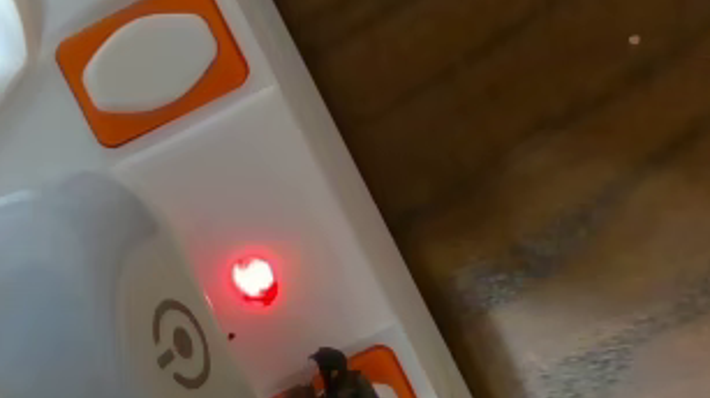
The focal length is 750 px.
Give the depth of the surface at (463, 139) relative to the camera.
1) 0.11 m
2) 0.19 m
1)
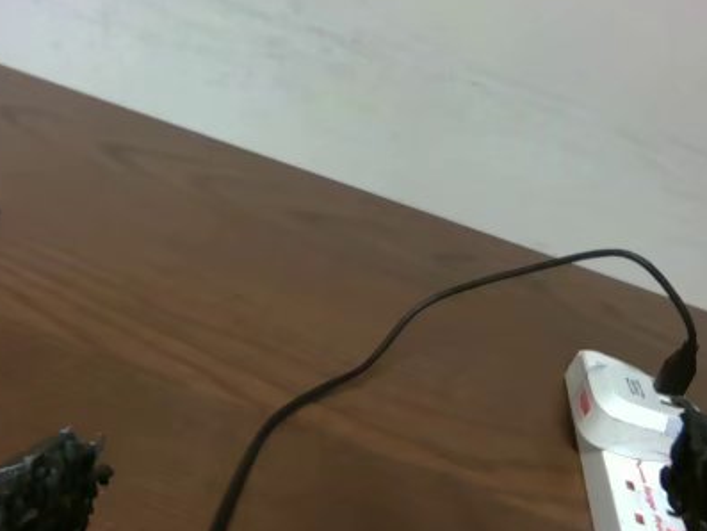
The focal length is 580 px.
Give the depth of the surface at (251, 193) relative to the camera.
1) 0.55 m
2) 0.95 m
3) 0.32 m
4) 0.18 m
1)
